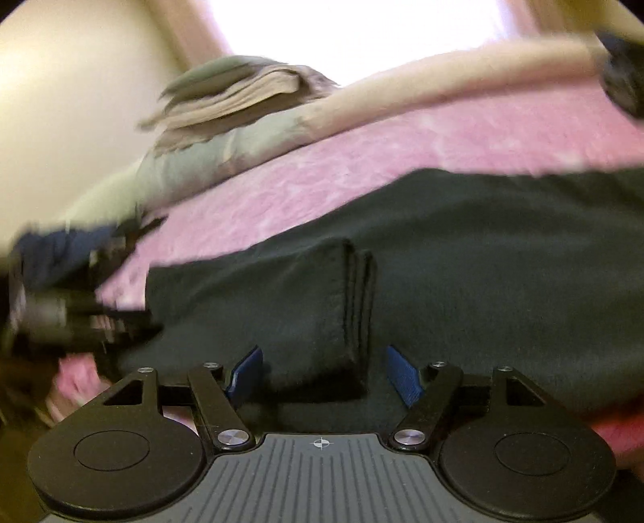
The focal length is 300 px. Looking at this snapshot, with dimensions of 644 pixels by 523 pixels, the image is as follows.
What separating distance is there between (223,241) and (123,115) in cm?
145.8

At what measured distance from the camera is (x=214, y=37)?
134.8 centimetres

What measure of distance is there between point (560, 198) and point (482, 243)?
80 mm

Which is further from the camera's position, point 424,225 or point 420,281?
point 424,225

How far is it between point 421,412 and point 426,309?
92 millimetres

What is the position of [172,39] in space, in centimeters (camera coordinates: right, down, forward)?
(-100.2, -160.6, 136.2)

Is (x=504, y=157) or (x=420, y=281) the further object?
(x=504, y=157)

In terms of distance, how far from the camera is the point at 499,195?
0.19m

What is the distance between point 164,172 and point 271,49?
115.1 centimetres

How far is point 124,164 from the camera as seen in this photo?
121.3 centimetres

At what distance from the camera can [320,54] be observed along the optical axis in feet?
4.75

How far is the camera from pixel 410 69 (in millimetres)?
587

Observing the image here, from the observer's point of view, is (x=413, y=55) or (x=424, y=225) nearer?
(x=424, y=225)

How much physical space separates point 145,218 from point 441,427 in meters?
1.26

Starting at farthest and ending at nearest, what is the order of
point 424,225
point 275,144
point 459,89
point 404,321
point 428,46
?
1. point 428,46
2. point 275,144
3. point 459,89
4. point 424,225
5. point 404,321

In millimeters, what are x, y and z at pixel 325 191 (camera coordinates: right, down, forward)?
(6, -124, 423)

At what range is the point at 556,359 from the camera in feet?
0.35

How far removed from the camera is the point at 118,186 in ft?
3.42

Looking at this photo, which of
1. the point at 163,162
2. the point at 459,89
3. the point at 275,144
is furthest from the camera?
the point at 163,162

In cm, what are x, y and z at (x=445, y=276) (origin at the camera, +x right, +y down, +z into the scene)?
(7.3, -0.1, 16.6)

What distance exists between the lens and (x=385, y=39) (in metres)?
1.33

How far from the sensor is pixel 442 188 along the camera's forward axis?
21.9cm

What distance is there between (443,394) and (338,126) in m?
0.74
